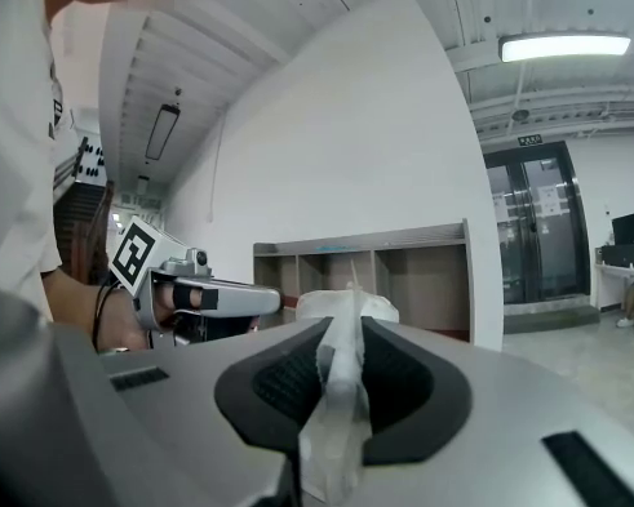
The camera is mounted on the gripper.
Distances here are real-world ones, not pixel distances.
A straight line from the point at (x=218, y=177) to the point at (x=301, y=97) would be 43.4 inches long.
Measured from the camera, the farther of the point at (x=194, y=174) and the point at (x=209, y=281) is the point at (x=194, y=174).
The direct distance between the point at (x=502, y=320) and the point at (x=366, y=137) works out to 32.6 inches.
